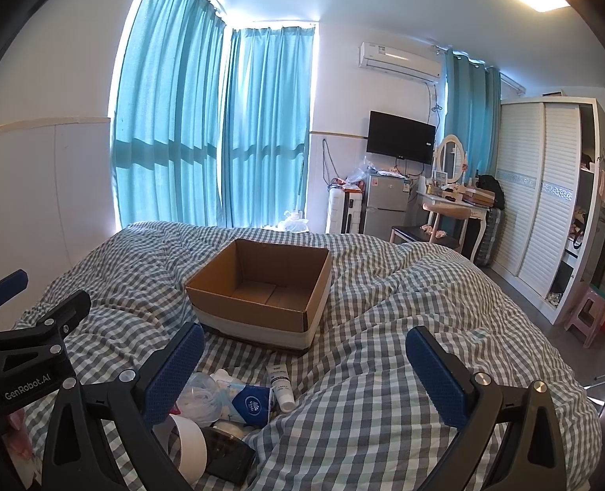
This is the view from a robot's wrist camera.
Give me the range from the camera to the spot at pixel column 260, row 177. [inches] 98 inches or so.
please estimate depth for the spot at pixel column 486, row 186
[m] I'd say 2.10 metres.
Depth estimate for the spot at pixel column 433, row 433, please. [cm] Estimated at 14 centimetres.
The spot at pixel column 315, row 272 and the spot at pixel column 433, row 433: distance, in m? ~0.40 metres
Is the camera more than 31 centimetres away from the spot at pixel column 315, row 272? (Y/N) Y.
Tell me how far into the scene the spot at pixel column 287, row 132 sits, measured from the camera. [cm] Its depth is about 234 centimetres.
